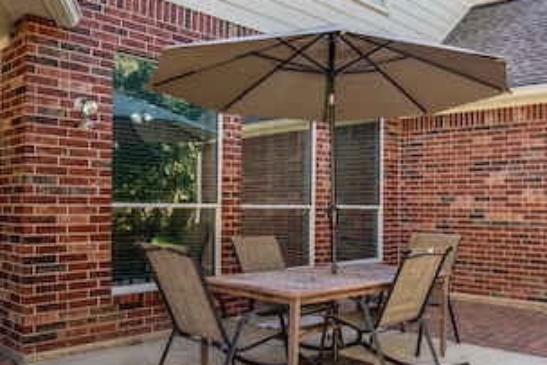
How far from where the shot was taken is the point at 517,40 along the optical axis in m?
7.04

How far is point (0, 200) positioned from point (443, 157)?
4757 millimetres

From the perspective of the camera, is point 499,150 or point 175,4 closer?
point 175,4

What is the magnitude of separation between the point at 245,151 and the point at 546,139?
3266mm

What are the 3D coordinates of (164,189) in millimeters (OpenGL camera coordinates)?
(-918, -73, -4944)

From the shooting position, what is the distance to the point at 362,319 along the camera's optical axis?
3576 mm

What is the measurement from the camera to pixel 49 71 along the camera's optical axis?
14.1ft

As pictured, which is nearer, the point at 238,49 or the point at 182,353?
the point at 238,49

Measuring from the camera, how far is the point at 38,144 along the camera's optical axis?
4.21 meters

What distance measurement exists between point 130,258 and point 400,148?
3.95 metres

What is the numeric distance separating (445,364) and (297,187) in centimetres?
287

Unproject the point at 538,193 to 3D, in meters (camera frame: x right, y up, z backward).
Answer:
(2.96, -0.12, -5.72)

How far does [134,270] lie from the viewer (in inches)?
187

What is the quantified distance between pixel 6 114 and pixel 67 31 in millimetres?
781

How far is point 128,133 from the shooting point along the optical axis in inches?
187

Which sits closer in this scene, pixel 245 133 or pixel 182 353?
pixel 182 353

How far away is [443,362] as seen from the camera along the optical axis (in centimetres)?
379

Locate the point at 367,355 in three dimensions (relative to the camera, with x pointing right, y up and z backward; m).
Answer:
(0.74, -1.34, -4.09)

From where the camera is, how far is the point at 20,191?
4.18 meters

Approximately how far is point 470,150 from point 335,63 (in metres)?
3.17

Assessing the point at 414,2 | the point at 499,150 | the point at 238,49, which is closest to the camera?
the point at 238,49

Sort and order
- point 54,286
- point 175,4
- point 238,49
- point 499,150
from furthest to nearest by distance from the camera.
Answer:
point 499,150 → point 175,4 → point 54,286 → point 238,49

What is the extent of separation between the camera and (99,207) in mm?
4474
